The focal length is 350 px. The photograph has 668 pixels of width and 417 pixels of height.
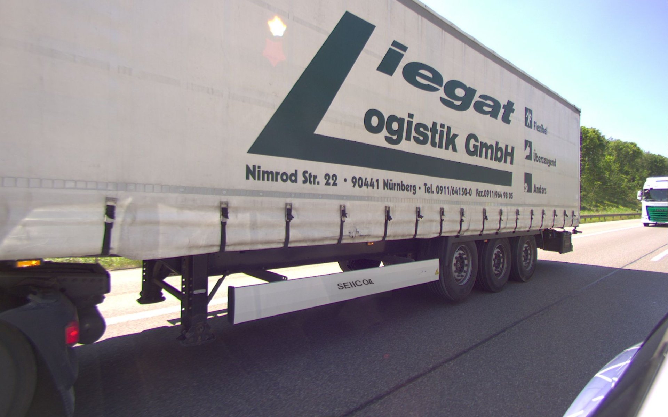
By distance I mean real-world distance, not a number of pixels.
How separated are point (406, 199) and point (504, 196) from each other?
8.98ft

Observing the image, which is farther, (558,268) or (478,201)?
(558,268)

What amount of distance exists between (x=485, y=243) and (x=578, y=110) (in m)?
5.42

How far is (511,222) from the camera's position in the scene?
6183 millimetres

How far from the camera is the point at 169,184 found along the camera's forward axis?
2368 millimetres

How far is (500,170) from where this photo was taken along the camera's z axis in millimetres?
5886

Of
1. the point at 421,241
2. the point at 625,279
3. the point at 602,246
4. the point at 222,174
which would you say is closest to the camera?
the point at 222,174

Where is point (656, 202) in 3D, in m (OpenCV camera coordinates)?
(25.85, -0.16, 27.32)

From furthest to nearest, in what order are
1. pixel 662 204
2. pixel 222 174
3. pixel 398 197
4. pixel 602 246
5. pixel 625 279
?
pixel 662 204
pixel 602 246
pixel 625 279
pixel 398 197
pixel 222 174

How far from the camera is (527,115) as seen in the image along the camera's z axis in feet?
21.5

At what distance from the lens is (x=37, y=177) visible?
1.90 m

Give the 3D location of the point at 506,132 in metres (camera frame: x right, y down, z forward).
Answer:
(3.10, -1.22, 6.05)

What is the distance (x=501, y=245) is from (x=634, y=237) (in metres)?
15.5

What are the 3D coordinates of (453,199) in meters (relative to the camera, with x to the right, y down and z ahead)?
(1.78, -0.07, 4.94)

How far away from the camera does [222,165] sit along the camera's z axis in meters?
2.93

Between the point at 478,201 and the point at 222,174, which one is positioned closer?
the point at 222,174

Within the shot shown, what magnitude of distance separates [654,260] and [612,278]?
3822 mm

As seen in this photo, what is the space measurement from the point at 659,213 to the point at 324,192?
35.4 meters

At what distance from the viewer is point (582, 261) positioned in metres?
9.34

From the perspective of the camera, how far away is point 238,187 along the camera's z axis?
271 centimetres

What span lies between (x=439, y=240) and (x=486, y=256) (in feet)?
4.54

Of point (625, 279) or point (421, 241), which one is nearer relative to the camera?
point (421, 241)

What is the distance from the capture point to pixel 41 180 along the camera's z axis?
1.91m
